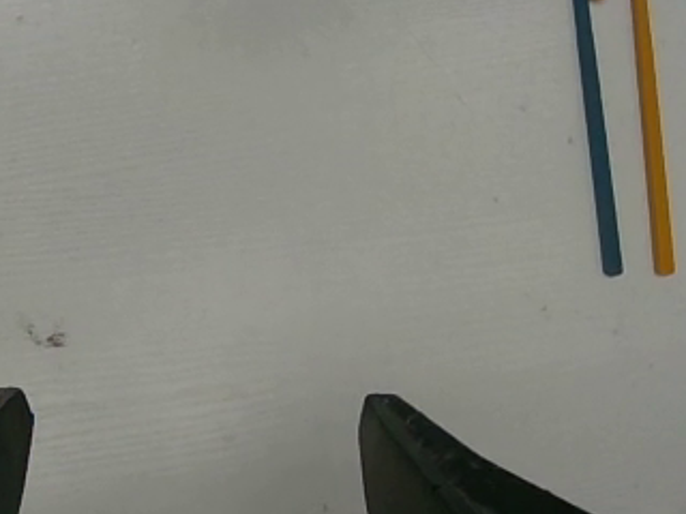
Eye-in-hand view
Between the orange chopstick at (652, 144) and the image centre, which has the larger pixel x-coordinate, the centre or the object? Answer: The object.
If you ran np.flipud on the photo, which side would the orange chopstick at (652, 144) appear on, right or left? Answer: Right.
